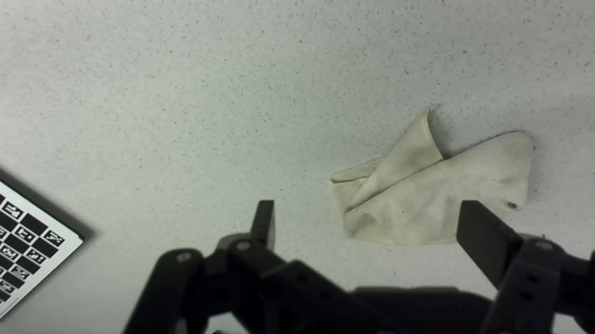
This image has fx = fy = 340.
| camera range to the towel @ 418,199 | 0.391 meters |
| the spot at pixel 154,140 range from camera | 0.379 meters |
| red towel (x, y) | no red towel in view |
| depth reading for the spot at pixel 347,149 | 0.363 meters |
